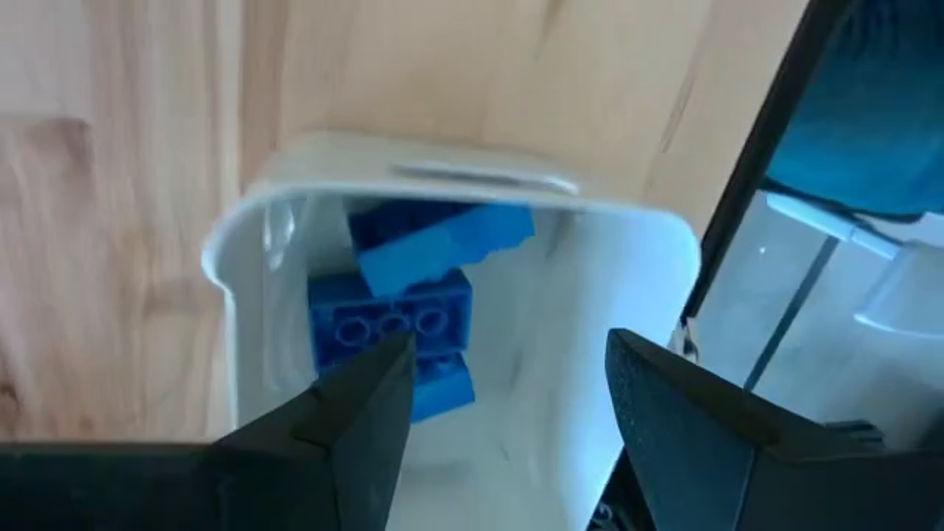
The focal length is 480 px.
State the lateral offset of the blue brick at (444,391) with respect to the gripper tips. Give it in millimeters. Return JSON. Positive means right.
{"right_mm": -25}
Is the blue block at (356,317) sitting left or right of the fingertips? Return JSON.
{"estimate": "left"}
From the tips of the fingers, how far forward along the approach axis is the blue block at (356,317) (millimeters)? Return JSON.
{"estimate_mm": 72}
